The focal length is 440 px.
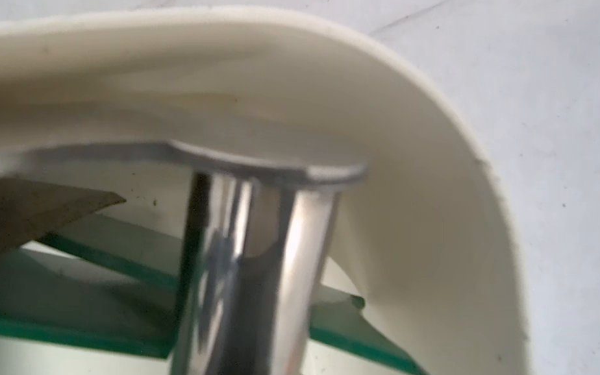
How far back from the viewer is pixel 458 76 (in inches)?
6.83

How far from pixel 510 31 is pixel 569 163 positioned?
0.170ft

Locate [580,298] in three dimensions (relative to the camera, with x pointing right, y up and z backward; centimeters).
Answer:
(10.3, -3.9, -19.4)

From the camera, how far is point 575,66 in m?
0.186

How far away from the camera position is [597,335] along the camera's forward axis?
198 millimetres

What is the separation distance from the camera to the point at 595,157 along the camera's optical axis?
7.53 inches

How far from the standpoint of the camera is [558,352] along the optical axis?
19.4cm

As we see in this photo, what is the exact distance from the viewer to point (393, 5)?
16.5cm

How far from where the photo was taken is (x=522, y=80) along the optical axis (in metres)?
0.181

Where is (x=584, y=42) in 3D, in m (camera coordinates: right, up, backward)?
(0.102, 0.051, -0.187)

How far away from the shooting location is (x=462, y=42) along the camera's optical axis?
173 mm

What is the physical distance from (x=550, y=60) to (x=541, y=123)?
0.072ft

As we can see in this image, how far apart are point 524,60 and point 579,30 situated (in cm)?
2.4
